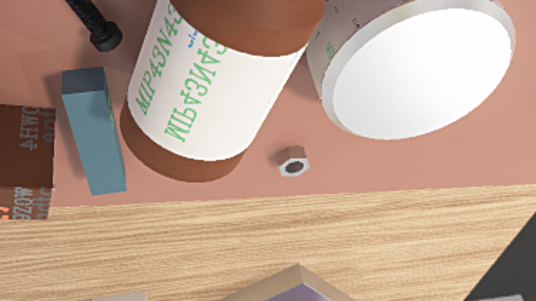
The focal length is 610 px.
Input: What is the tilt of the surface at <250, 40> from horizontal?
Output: 8°.
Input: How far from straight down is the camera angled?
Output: 54°.
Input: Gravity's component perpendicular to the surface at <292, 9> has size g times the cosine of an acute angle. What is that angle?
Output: 36°.
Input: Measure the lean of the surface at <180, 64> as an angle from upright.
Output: 44°.
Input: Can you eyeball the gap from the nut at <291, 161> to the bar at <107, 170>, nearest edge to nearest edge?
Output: 8.1 centimeters.
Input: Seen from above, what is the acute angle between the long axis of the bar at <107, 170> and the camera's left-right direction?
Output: 87°.
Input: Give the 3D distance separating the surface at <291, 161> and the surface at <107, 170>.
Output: 9.8 centimeters.
